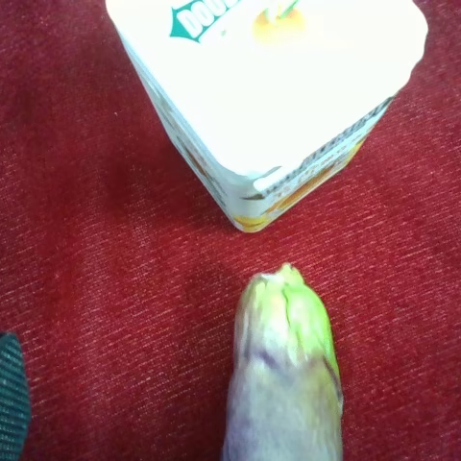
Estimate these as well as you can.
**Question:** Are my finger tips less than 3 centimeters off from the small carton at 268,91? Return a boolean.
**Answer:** False

